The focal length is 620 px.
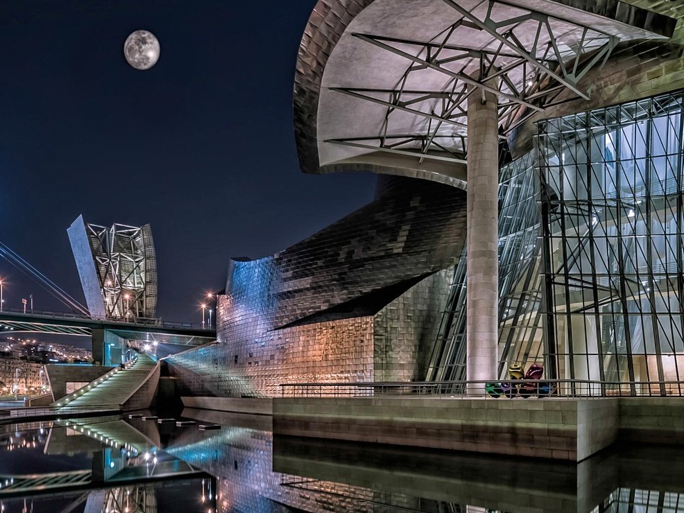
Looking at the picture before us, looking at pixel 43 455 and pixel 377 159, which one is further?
pixel 377 159

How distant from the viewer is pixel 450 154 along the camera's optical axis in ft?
94.1

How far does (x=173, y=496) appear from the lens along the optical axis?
10.2 m

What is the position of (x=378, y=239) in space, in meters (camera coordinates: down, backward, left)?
(-0.83, -30.22, -1.78)

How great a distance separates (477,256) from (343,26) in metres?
8.02

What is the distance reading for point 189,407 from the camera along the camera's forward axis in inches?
1814

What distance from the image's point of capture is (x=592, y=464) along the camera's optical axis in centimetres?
1305

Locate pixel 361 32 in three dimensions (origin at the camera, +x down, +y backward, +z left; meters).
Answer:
(-6.77, -18.60, -0.58)

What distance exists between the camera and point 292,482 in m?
11.5

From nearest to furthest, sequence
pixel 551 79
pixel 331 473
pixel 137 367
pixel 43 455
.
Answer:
pixel 331 473
pixel 43 455
pixel 551 79
pixel 137 367

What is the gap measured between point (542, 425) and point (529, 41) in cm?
1365

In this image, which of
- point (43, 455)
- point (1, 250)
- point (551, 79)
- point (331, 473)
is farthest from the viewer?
point (1, 250)

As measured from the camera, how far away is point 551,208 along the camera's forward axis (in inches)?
918

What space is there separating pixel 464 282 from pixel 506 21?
1290 cm

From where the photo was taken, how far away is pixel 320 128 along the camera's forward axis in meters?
24.6

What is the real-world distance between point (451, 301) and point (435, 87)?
367 inches

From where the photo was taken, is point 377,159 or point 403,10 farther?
point 377,159

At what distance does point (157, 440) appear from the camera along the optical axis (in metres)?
19.6

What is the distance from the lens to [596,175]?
2336 cm

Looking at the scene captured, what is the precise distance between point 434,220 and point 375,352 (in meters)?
7.29

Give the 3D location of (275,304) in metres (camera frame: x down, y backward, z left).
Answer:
(2.66, -34.09, 3.69)

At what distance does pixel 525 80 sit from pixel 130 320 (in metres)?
58.4

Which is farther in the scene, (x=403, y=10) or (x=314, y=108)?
(x=314, y=108)
